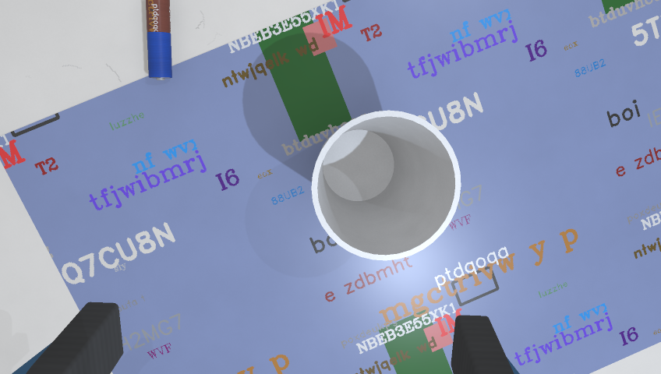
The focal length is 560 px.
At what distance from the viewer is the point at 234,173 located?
376mm

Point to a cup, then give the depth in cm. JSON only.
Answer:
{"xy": [386, 185], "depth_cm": 38.4}

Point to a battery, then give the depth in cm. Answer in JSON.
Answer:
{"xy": [159, 39], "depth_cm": 34.4}

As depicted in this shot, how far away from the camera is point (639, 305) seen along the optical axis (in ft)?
1.391

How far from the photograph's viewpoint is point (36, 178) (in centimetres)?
36.3

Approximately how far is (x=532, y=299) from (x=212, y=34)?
0.292 meters

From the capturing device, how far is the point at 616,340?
0.427 m

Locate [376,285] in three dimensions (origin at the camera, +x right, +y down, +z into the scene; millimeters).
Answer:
(32, 70, 399)

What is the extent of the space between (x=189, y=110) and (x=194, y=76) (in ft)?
0.072

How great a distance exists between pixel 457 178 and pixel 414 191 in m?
0.053

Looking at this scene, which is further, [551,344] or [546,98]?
[551,344]

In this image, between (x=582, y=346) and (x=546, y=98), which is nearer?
(x=546, y=98)

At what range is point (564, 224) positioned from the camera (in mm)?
407

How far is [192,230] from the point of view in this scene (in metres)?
0.379

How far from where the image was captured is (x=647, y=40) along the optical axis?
39.3cm

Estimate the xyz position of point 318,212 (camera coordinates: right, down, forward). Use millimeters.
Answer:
(-6, 13, 287)

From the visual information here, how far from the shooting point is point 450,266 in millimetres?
403

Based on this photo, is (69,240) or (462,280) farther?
(462,280)

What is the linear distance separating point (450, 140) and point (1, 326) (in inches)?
12.86
